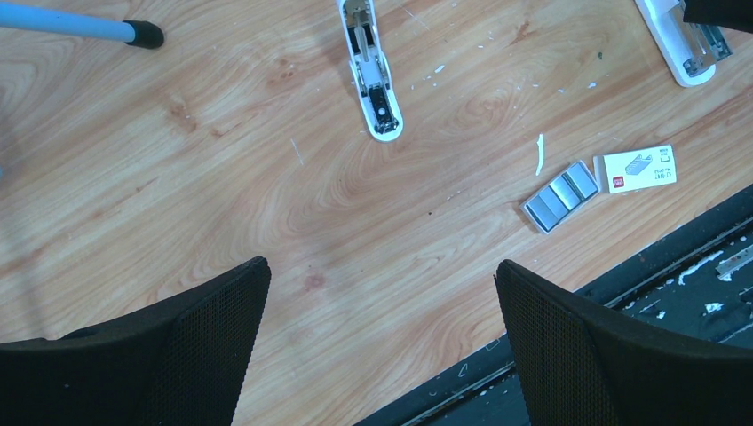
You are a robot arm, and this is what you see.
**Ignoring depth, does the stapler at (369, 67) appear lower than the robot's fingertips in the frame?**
Nope.

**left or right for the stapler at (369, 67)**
left

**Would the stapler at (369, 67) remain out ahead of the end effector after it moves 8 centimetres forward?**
Yep.

